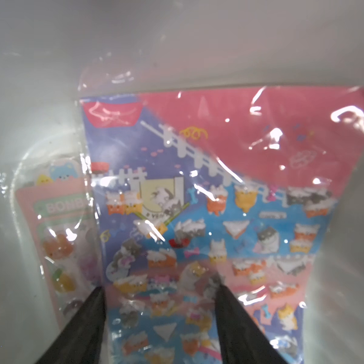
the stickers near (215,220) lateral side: right
